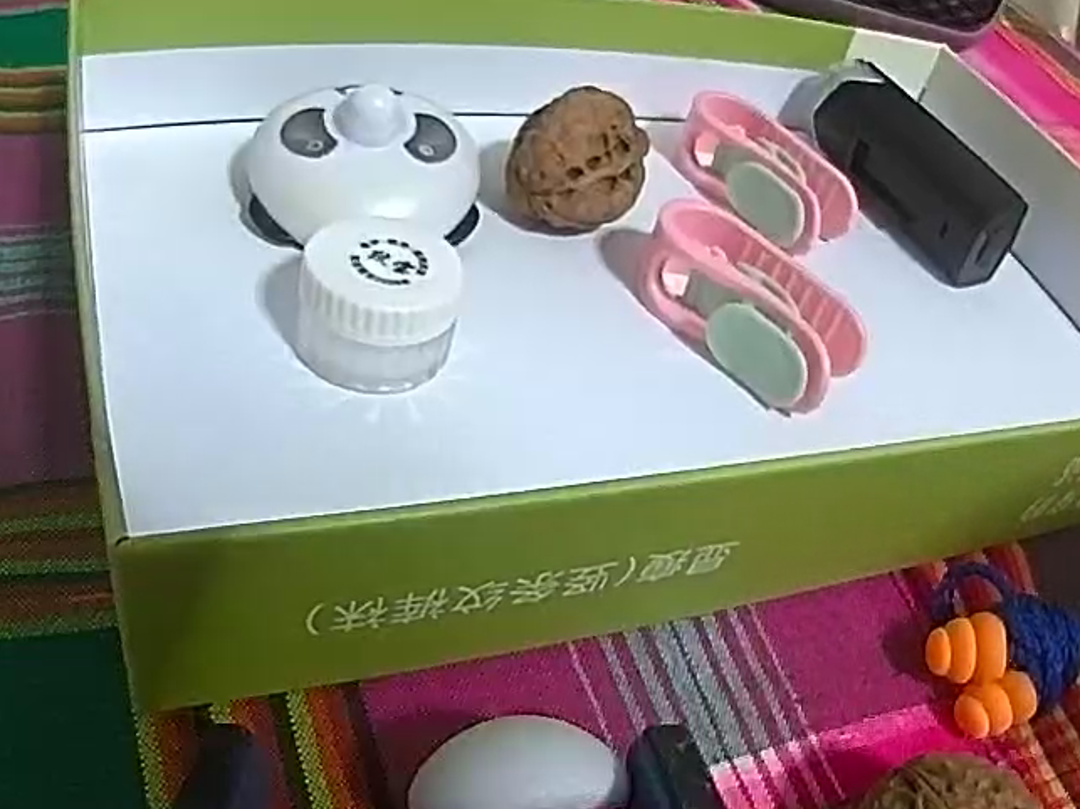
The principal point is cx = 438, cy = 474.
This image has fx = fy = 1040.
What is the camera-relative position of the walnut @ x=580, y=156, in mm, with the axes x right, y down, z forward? (26, -65, 194)
